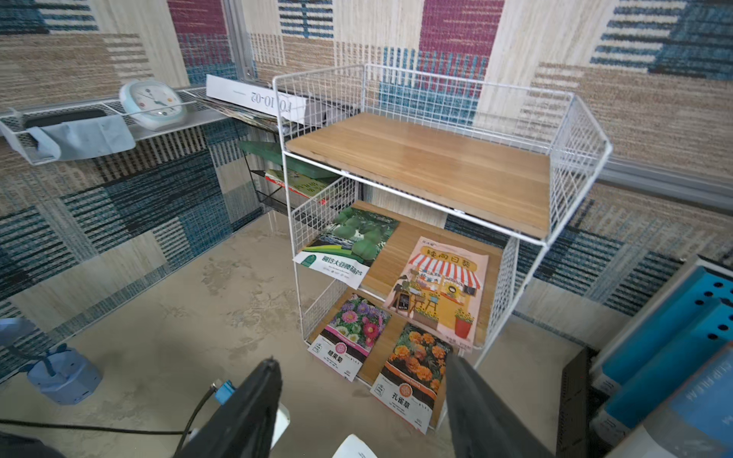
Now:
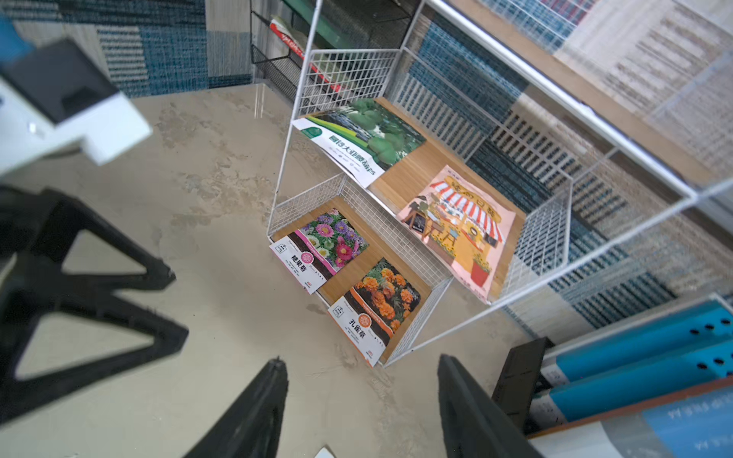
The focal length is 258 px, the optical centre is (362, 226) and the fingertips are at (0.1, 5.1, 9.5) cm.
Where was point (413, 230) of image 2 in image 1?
[400, 310]
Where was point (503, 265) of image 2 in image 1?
[485, 309]
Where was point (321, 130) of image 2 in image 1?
[315, 256]
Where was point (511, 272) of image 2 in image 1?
[494, 312]
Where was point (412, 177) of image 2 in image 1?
[393, 261]
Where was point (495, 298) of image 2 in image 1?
[482, 343]
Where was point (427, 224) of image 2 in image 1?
[411, 300]
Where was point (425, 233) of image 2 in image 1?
[410, 309]
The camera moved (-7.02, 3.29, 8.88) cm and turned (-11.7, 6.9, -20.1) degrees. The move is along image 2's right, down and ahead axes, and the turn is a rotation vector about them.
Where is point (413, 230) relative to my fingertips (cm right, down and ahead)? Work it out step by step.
Match in image 1: (400, 310)
Lens distortion: small
Corrected for the turn = (400, 310) rotated by (11.7, -6.9, 20.1) degrees = (348, 258)
Disparity in x = 348 − 413 = -65 px
Pixels from centre = 348 − 362 = -14 px
Depth = (focal length × move right − pixels from centre × move ahead) / disparity = (258 × (-7.02) − (-14) × 8.88) / (-65) = (-1811.16 − (-124.32)) / (-65) = -1686.84 / (-65) = 26.0 cm
Right of the camera = (x − centre x) × depth / focal length = (413 − 362) × 26.0 / 258 = 5.1 cm
Down from the camera = (y − centre y) × depth / focal length = (230 − 226) × 26.0 / 258 = 0.4 cm
Offset = (right, down, depth) − fingertips = (5.1, 0.4, 26.0) − (0.1, 5.1, 9.5) = (5.0, -4.7, 16.5) cm
Between the fingers? no
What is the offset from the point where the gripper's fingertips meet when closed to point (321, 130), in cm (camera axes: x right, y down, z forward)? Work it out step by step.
Match in image 1: (315, 256)
Lens distortion: small, but non-square pixels can throw off triangulation
Depth by eye ≈ 30.8 cm
Right of the camera ≈ -4.9 cm
Down from the camera ≈ -10.7 cm
Offset = (right, down, depth) − fingertips = (-4.9, -10.7, 30.8) − (0.1, 5.1, 9.5) = (-5.0, -15.8, 21.3) cm
Between the fingers? no
